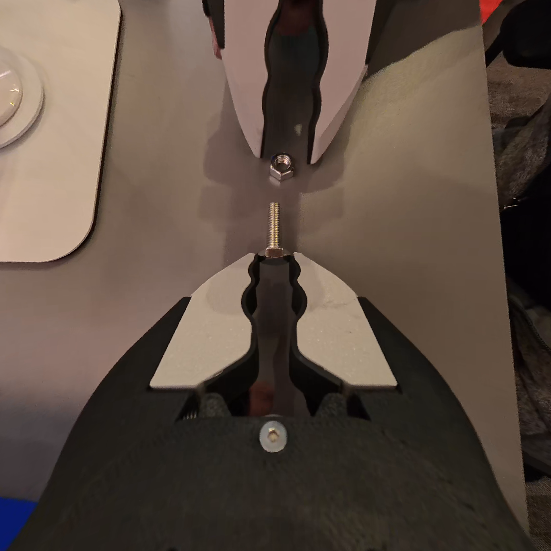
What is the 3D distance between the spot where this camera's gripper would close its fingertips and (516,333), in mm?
242

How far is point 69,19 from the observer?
177mm

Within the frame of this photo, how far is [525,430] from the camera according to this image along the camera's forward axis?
0.219 metres

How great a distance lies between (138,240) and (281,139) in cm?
12.6

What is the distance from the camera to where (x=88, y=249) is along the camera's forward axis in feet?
0.503

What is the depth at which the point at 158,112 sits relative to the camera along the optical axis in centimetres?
17.2

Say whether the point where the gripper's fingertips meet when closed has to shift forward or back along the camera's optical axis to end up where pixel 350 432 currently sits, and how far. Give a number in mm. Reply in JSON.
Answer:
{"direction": "back", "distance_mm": 93}

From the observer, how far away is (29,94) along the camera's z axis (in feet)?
0.527

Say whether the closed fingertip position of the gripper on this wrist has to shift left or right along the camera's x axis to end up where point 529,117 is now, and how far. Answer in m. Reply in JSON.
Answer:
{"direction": "right", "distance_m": 0.297}

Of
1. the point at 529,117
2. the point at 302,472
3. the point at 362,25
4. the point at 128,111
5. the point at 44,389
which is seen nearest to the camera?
the point at 302,472

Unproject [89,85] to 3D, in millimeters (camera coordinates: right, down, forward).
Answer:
(-136, -139, 169)

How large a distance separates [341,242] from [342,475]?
0.137 metres

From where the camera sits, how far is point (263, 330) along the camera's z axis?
149 mm

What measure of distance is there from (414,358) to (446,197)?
0.506ft

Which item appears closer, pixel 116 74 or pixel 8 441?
pixel 8 441

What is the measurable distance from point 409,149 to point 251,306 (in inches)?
6.79

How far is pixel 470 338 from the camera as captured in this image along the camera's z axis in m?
0.154

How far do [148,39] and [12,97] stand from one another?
104mm

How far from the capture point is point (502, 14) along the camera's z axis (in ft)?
3.791

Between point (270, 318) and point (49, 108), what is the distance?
21.6 cm

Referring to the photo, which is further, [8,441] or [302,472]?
[8,441]

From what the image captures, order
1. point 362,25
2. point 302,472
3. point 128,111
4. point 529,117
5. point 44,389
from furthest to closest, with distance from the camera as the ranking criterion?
point 529,117
point 128,111
point 44,389
point 362,25
point 302,472

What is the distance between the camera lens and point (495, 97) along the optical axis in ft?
3.764

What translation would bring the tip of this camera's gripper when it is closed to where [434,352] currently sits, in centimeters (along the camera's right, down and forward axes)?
(10.4, 6.0, 0.9)

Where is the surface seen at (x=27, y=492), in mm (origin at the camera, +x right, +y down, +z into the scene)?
(-139, 122, 130)

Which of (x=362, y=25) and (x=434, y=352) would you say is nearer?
(x=362, y=25)

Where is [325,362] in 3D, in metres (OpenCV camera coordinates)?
(0.015, 0.026, 0.068)
